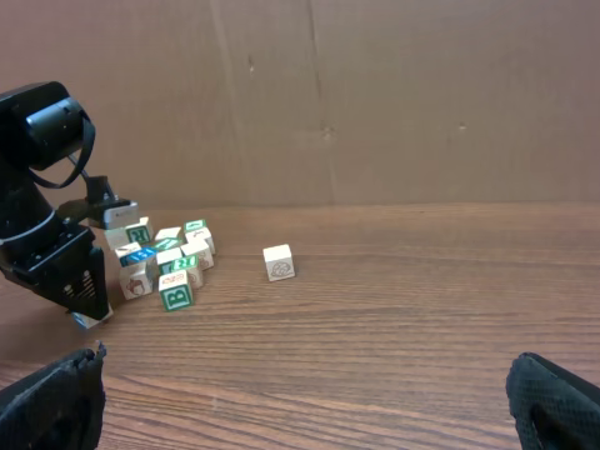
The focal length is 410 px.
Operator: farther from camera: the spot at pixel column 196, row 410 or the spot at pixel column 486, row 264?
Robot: the spot at pixel column 486, row 264
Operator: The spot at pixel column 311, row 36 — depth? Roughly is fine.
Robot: approximately 22 inches
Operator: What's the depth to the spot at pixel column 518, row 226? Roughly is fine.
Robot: approximately 20 inches
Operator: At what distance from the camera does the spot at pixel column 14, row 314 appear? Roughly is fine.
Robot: approximately 19 inches
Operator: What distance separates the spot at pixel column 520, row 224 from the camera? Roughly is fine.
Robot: approximately 20 inches
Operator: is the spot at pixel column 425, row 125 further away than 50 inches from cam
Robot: no
